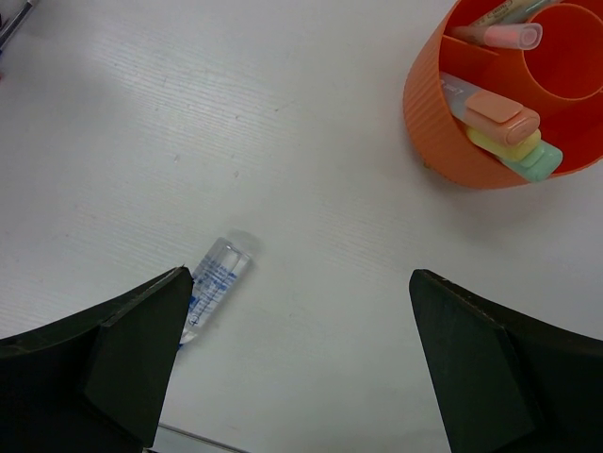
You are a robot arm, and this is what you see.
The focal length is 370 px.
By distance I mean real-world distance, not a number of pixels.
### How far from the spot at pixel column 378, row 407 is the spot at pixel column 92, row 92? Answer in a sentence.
The spot at pixel column 378, row 407 lies at a distance from the spot at pixel column 92, row 92 of about 36.5 centimetres.

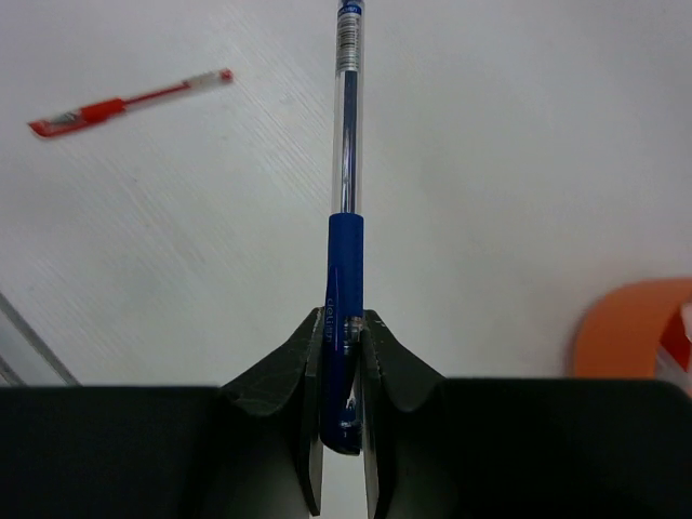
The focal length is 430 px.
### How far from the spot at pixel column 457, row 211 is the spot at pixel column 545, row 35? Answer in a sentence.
The spot at pixel column 457, row 211 lies at a distance from the spot at pixel column 545, row 35 of about 18.5 centimetres.

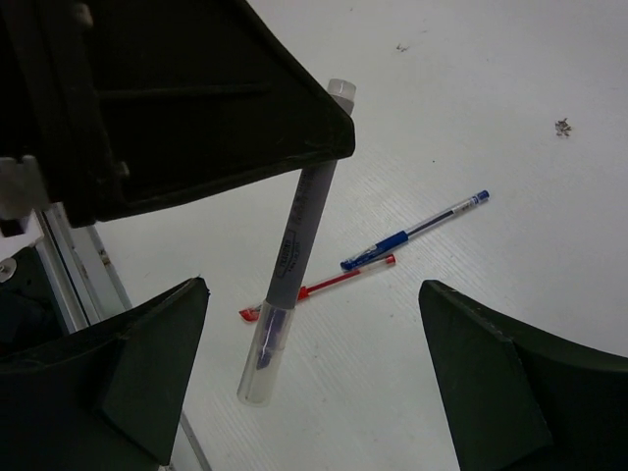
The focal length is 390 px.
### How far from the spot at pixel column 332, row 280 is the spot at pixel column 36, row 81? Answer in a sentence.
The spot at pixel column 332, row 280 lies at a distance from the spot at pixel column 36, row 81 of about 29.8 centimetres.

